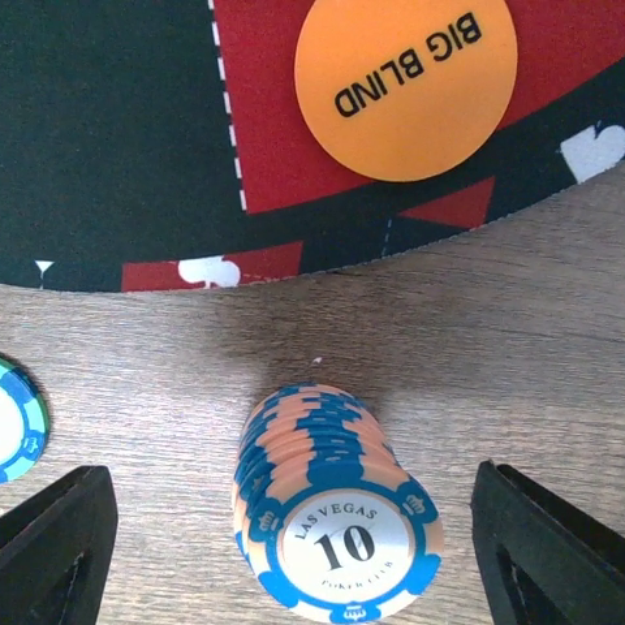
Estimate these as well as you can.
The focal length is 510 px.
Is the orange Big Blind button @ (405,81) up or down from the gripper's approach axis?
up
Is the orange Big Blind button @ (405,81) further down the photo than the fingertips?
no
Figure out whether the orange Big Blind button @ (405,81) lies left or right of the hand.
right
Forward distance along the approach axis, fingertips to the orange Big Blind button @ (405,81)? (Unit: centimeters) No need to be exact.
5 cm
